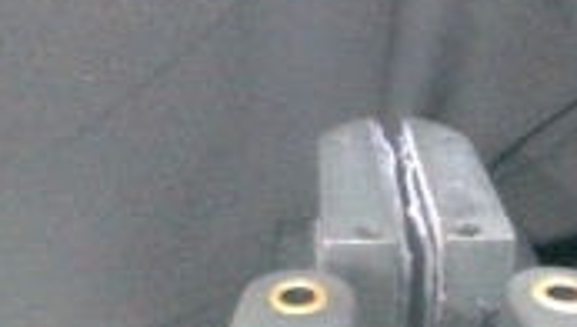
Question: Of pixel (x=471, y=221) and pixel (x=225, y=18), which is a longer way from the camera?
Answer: pixel (x=225, y=18)

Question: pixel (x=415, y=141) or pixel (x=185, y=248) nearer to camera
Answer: pixel (x=415, y=141)

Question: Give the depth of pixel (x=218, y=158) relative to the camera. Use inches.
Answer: 7.4

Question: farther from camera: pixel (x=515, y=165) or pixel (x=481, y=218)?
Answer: pixel (x=515, y=165)

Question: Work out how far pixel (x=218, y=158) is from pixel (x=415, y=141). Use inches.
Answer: 3.9

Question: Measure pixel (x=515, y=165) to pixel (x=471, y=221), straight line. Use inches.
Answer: 3.6

